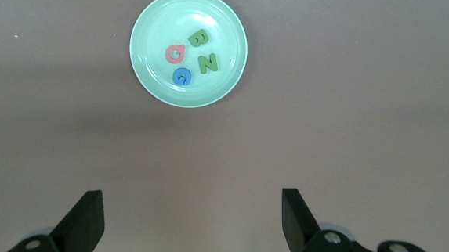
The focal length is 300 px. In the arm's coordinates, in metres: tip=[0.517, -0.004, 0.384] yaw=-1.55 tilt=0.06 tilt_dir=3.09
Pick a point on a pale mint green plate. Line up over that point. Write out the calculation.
Pale mint green plate: pixel (190, 74)
Going straight down, the gripper lands at: (205, 79)
Gap right in the image: about -0.025 m
Gap up in the image: about 0.010 m
Image right, in the arm's axes = (cos(yaw), sin(yaw)) = (cos(-1.55), sin(-1.55)) = (0.021, -1.000)
Image up, in the arm's axes = (-sin(yaw), cos(yaw)) = (1.000, 0.021)
Move = gap right * image right + gap up * image up = -0.025 * (0.021, -1.000) + 0.010 * (1.000, 0.021) = (0.009, 0.025) m
Goal = tip + move = (0.517, -0.004) + (0.009, 0.025) = (0.526, 0.021) m
Length of the move = sqrt(0.009^2 + 0.025^2) = 0.027 m
Lined up already (within 0.02 m)? 0.027 >= 0.02, so no
